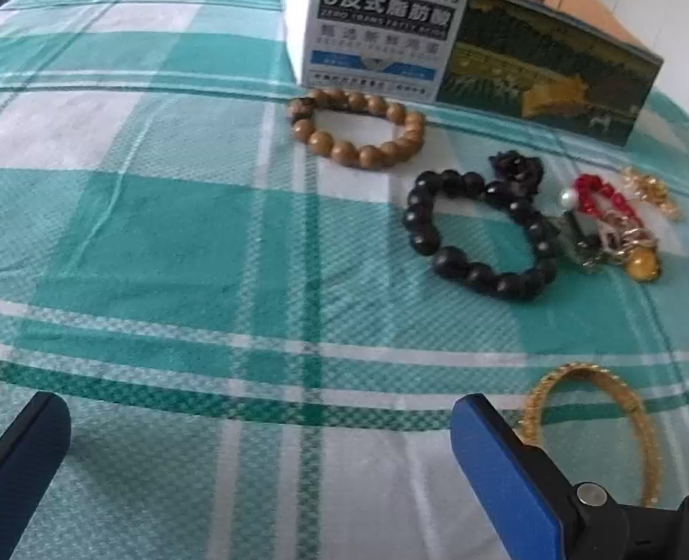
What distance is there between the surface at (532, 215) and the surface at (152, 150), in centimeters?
17.5 centimeters.
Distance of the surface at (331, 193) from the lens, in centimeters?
18.6 centimeters.
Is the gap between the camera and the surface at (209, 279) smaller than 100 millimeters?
No.
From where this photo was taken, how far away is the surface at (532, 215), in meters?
0.198 meters.
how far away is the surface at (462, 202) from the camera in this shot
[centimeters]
20.4 centimeters.
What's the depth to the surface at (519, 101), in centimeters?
27.1 centimeters.
